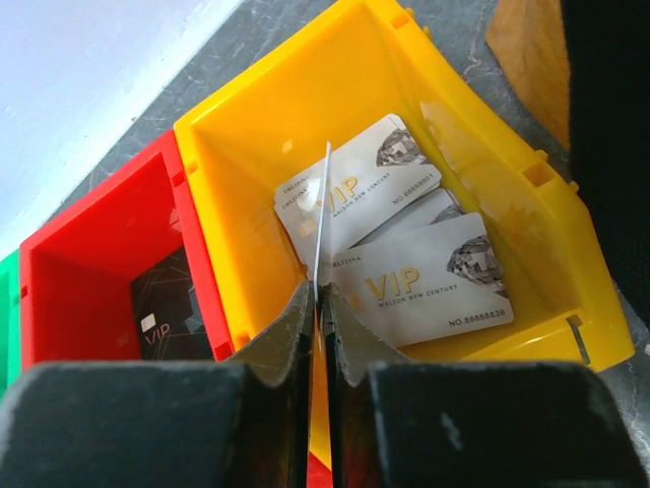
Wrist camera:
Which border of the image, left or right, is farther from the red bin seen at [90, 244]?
right

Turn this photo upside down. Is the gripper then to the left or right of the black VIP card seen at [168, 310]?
left

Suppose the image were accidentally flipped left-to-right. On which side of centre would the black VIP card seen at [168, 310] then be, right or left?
right

